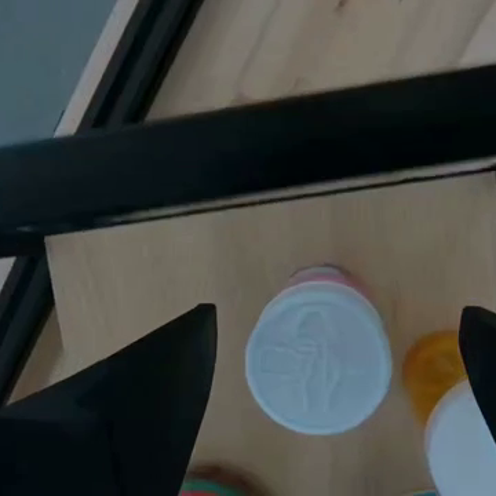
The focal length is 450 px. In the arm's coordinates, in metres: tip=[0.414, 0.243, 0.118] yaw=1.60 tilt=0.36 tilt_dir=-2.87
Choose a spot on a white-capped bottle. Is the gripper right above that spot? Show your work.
White-capped bottle: pixel (317, 361)
Where the gripper would land: (347, 325)
Error right in the picture ≈ -0.008 m
Error up in the picture ≈ -0.009 m
Picture right, in the arm's axes = (cos(yaw), sin(yaw)) = (cos(1.60), sin(1.60)) = (-0.029, 1.000)
Picture up, in the arm's axes = (-sin(yaw), cos(yaw)) = (-1.000, -0.029)
Move = error right × picture right + error up × picture up = -0.008 × (-0.029, 1.000) + (-0.009) × (-1.000, -0.029) = (0.009, -0.008) m
New position = tip + move = (0.414, 0.243) + (0.009, -0.008) = (0.423, 0.235) m
Length of the move = √(0.009² + (-0.008)²) = 0.012 m
Lined up (within 0.02 m)? 0.012 < 0.02, so yes
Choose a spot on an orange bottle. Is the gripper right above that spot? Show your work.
Orange bottle: pixel (430, 361)
Where the gripper would land: (347, 325)
Error right in the picture ≈ 0.031 m
Error up in the picture ≈ -0.023 m
Picture right, in the arm's axes = (cos(yaw), sin(yaw)) = (cos(1.60), sin(1.60)) = (-0.029, 1.000)
Picture up, in the arm's axes = (-sin(yaw), cos(yaw)) = (-1.000, -0.029)
Move = error right × picture right + error up × picture up = 0.031 × (-0.029, 1.000) + (-0.023) × (-1.000, -0.029) = (0.022, 0.032) m
New position = tip + move = (0.414, 0.243) + (0.022, 0.032) = (0.436, 0.275) m
Length of the move = √(0.022² + 0.032²) = 0.039 m
Lined up (within 0.02 m)? 0.039 ≥ 0.02, so no
